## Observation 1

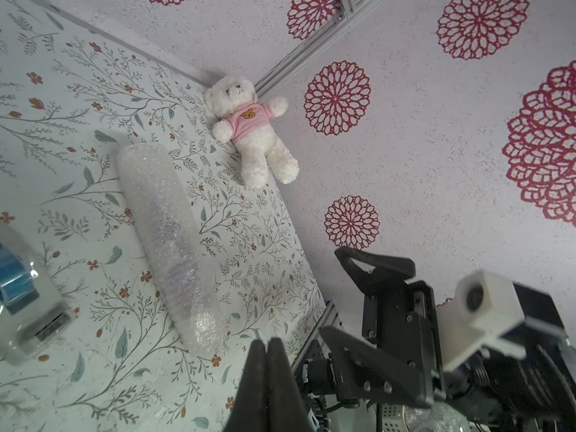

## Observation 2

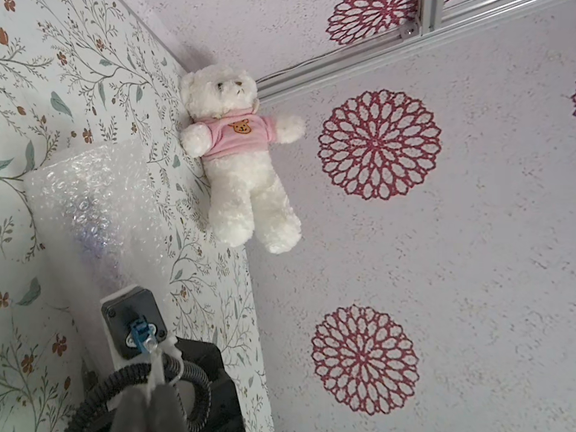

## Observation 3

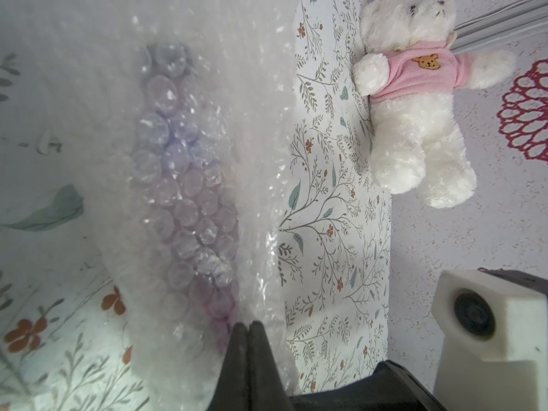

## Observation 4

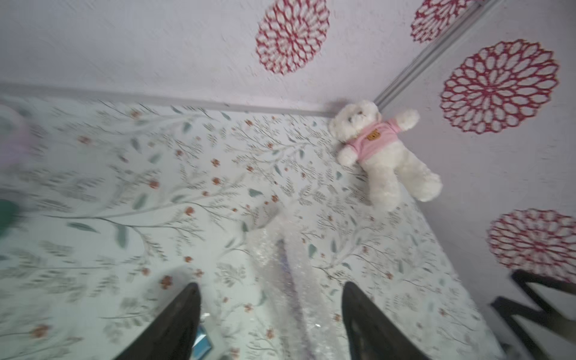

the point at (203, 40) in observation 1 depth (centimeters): 58
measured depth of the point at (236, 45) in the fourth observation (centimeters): 41
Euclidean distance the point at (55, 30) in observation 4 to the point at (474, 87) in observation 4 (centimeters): 90
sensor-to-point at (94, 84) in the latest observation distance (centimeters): 36
